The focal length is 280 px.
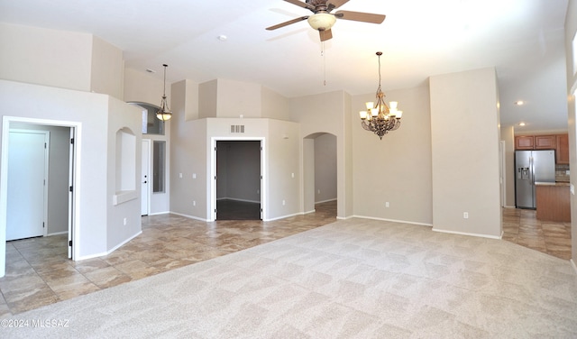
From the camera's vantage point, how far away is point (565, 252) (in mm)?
4391

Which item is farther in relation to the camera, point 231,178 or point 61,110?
point 231,178

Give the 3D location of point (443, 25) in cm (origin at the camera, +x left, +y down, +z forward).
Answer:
(-226, -210, 412)

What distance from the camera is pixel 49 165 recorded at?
5398 millimetres

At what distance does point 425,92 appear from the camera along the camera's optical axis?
21.3 ft

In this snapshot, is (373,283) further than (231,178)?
No

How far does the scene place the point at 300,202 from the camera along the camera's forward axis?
801 centimetres

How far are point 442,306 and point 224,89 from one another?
646 centimetres

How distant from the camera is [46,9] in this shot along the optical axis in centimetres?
384

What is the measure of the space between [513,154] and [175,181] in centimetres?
1054

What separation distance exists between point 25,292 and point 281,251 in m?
3.14

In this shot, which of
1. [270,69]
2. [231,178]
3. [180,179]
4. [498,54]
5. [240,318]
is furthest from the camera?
[231,178]

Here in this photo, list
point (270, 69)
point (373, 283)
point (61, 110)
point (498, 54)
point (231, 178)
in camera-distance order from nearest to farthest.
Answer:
point (373, 283) < point (61, 110) < point (498, 54) < point (270, 69) < point (231, 178)

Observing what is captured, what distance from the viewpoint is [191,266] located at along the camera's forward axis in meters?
3.93

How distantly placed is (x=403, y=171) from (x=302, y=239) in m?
3.18

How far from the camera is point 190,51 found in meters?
5.64

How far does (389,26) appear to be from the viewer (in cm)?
425

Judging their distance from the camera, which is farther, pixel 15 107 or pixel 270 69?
pixel 270 69

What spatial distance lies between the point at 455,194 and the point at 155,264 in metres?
5.61

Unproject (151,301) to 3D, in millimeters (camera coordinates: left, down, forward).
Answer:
(1411, 1356, 2895)

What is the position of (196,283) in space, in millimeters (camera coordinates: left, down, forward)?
(1082, 1348, 3334)

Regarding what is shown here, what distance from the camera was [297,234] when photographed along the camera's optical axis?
5.70 metres

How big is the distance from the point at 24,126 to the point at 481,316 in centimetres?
720
